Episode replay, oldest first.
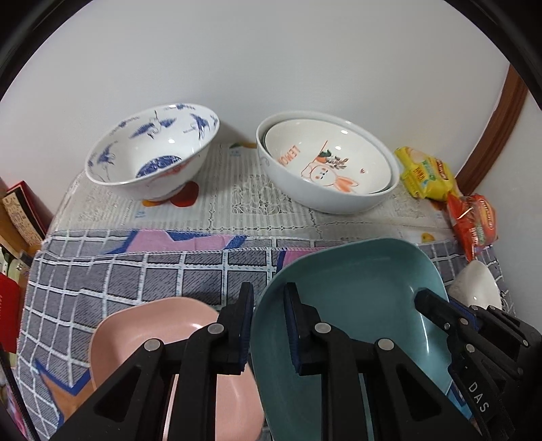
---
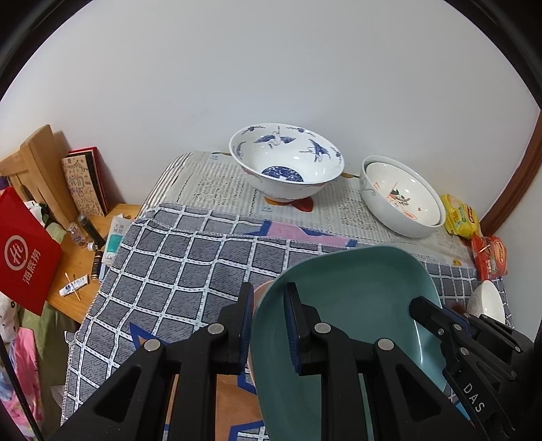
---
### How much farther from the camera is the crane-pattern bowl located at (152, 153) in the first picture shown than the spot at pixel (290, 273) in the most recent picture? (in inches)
5.8 inches

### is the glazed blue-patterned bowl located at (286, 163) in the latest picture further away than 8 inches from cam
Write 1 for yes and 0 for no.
1

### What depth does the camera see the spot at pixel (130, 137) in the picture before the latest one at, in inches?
Roughly 9.4 inches

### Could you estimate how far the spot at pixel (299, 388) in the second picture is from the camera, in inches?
Roughly 4.0 inches

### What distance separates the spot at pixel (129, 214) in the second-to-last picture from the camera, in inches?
Roughly 9.1 inches

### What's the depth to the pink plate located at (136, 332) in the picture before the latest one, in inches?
Roughly 5.7 inches

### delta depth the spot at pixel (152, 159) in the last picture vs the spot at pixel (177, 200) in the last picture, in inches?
Roughly 4.6 inches

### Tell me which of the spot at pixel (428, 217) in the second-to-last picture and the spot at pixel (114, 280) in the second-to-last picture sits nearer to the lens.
The spot at pixel (114, 280) in the second-to-last picture

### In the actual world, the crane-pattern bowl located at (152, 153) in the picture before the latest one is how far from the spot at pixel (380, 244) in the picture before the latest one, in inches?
Roughly 12.5 inches

